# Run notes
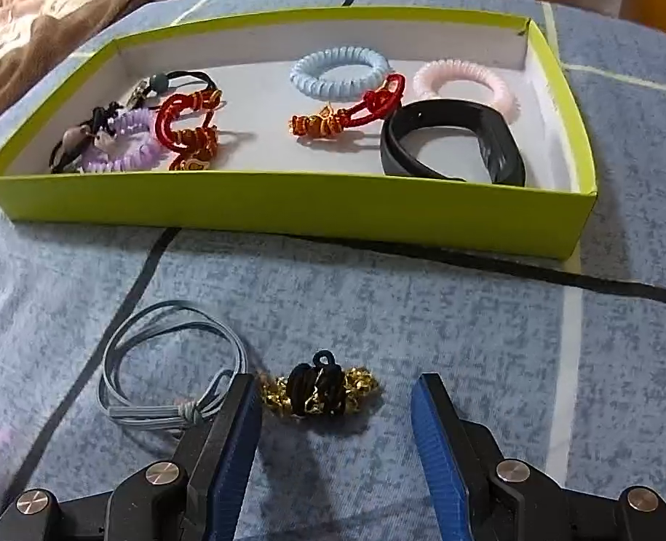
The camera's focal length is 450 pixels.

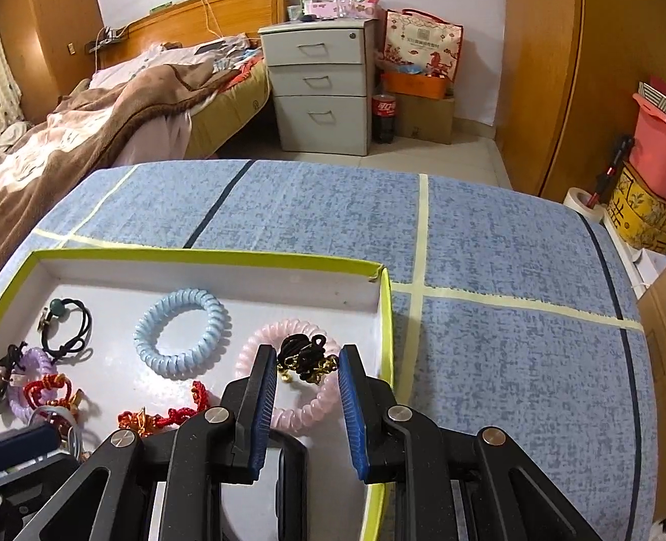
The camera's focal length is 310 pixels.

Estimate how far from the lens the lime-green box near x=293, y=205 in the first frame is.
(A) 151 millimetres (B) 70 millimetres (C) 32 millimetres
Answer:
(A)
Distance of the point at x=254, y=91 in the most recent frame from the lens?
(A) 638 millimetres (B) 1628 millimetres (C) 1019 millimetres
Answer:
(C)
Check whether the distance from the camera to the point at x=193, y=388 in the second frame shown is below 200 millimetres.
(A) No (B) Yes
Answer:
(B)
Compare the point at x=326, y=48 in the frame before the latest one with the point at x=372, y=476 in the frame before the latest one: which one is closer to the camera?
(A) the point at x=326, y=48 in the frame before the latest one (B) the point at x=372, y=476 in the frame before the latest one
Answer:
(B)
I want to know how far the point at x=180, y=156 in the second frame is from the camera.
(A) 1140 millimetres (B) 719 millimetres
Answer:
(B)
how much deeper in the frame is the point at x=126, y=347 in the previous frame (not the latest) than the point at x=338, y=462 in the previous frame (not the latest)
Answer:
28 millimetres.
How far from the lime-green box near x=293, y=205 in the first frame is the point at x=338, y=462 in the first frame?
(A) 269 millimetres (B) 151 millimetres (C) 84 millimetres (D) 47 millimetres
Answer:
(C)
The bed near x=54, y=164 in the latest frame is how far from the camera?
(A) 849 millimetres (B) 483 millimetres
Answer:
(B)
